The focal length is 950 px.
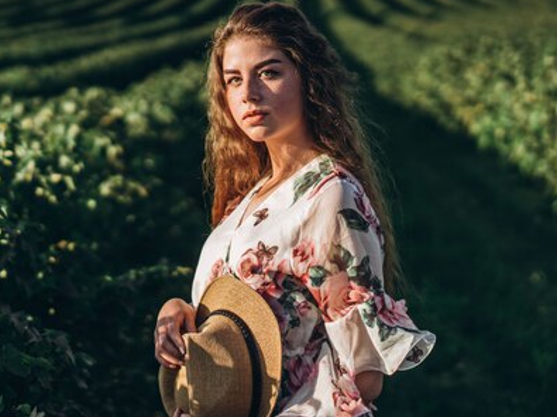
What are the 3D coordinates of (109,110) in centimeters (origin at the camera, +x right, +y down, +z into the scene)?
(-153, -89, 854)

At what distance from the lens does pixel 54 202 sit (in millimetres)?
4824

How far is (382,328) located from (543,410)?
12.4ft

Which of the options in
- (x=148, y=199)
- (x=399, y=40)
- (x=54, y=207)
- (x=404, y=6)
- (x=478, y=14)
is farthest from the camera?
(x=404, y=6)

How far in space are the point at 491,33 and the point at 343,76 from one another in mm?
20941

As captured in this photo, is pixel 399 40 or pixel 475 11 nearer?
pixel 399 40

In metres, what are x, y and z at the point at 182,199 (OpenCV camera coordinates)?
(-0.90, -0.09, 8.84)

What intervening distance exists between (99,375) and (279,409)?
252 centimetres

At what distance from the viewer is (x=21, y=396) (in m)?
3.26

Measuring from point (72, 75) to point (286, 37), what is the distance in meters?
16.1

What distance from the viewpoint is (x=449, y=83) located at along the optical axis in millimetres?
17692

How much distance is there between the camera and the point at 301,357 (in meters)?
2.35

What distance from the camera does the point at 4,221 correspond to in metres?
3.64

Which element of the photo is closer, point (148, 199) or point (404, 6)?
point (148, 199)

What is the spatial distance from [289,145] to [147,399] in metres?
2.97

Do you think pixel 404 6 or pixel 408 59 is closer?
pixel 408 59

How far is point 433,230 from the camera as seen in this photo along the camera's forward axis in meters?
9.88

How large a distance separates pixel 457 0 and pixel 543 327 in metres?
51.9

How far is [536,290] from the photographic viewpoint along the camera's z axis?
25.8ft

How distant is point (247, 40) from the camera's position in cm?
242

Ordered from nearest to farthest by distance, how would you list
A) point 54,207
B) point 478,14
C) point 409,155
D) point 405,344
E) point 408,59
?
point 405,344 < point 54,207 < point 409,155 < point 408,59 < point 478,14

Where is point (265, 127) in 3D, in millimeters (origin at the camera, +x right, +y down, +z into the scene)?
(-33, -209, 2432)

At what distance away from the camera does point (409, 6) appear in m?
54.1
